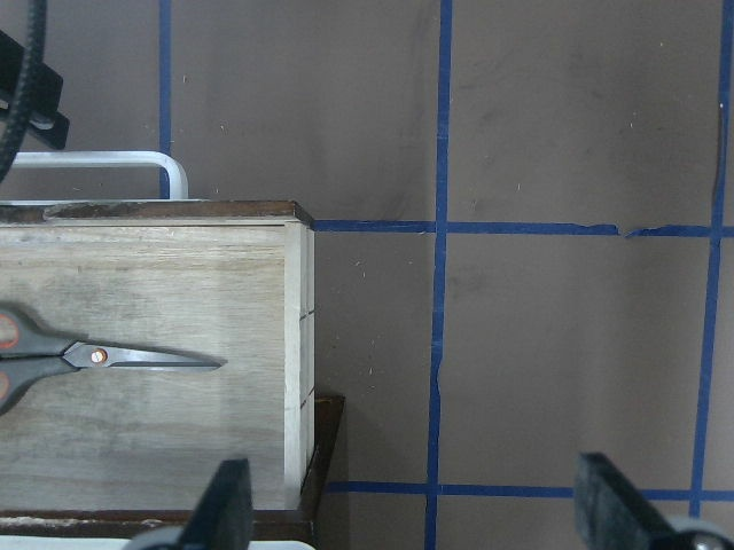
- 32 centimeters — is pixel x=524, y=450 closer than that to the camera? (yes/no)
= No.
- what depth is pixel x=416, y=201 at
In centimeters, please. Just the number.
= 46.7
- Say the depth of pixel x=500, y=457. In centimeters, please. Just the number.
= 48.4
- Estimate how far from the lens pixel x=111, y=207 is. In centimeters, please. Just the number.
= 29.2
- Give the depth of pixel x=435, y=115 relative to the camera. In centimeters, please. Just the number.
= 46.0
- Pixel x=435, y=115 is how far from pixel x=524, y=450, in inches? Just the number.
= 12.2
